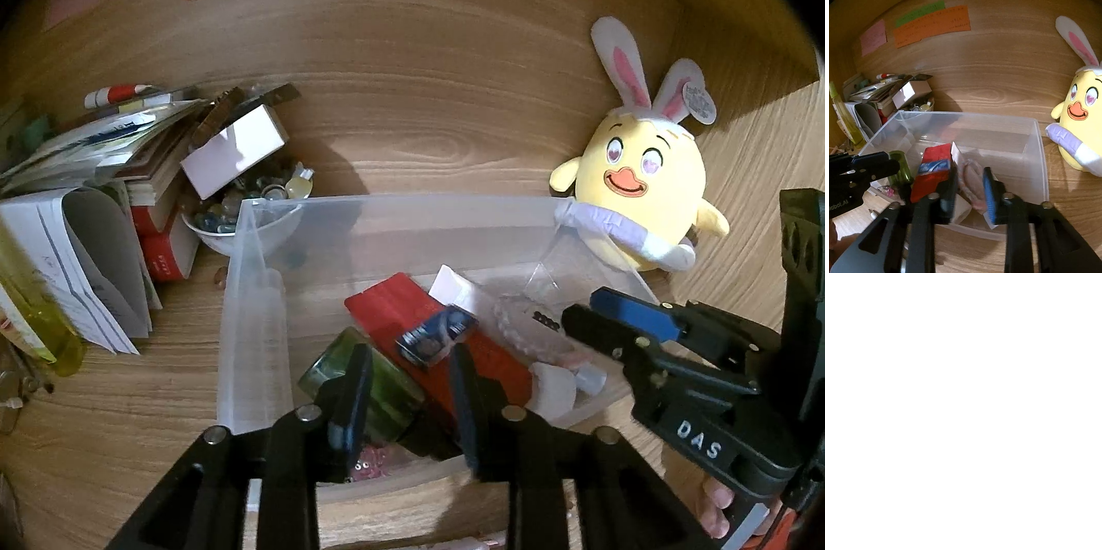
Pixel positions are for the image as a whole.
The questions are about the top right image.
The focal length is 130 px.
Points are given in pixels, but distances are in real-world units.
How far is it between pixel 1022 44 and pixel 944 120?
211mm

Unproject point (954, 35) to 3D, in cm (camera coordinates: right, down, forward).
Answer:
(-2.4, -21.2, 21.1)

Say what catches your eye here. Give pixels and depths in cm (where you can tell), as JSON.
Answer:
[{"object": "red box", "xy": [938, 151], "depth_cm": 23.6}, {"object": "green jar", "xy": [902, 166]}, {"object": "clear plastic bin", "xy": [971, 115]}]

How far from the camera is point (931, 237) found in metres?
0.05

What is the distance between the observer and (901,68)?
295 millimetres

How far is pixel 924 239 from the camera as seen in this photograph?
43 mm

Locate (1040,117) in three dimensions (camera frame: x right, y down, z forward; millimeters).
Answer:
(177, -47, 271)

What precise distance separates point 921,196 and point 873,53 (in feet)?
1.44

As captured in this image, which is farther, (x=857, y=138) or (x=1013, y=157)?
(x=857, y=138)

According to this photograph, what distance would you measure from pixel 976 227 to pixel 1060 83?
0.30 meters

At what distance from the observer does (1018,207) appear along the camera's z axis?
64mm

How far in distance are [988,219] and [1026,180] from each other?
8.8 centimetres

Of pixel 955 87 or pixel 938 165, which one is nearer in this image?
pixel 938 165

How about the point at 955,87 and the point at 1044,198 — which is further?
the point at 955,87

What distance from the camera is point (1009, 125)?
0.619 feet

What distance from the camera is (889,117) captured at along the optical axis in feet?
0.94

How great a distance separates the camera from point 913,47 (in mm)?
247

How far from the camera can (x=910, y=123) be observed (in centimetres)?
25.3
